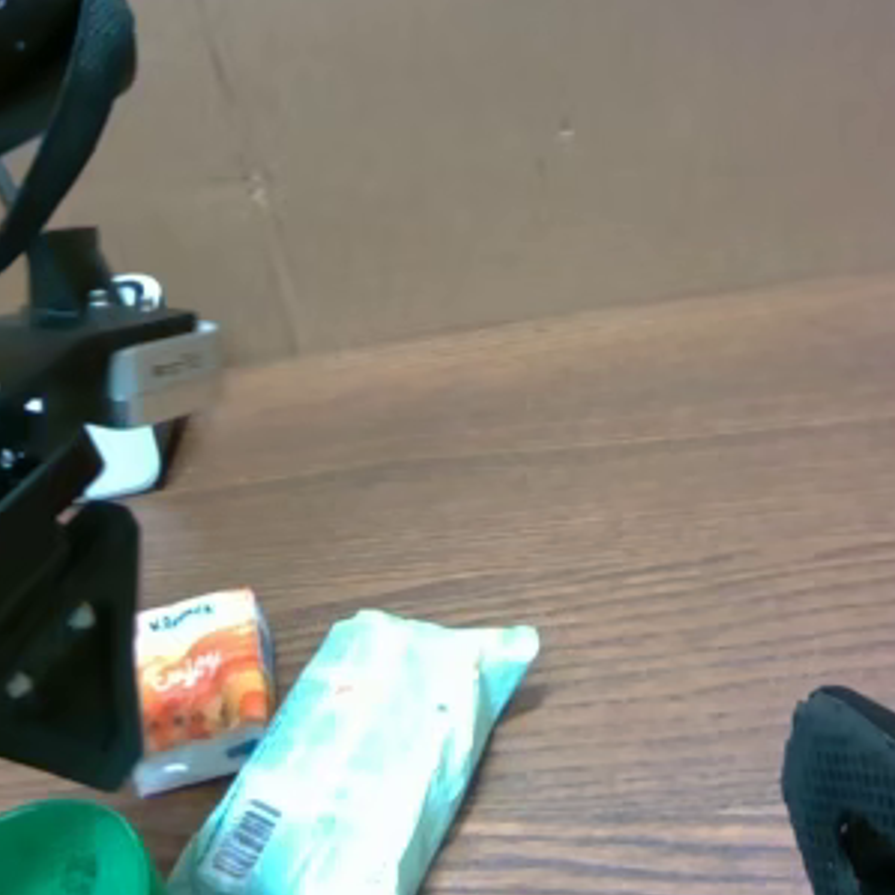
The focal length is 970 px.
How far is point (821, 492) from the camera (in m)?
0.401
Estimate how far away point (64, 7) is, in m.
0.202
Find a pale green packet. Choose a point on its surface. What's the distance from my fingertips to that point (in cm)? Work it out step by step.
Where the fingertips would meet: pixel (324, 733), depth ≈ 9.5 cm
Pale green packet: pixel (318, 842), depth ≈ 28.2 cm
Ahead = object depth - fingertip depth = 28.2 - 9.5 = 18.7 cm
Right of the fingertips ≈ -0.2 cm
Down from the fingertips ≈ 10.1 cm
Straight-line distance = √(ahead² + right² + down²) = √(18.7² + (-0.2)² + 10.1²) = 21.3 cm
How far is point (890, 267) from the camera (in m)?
0.569
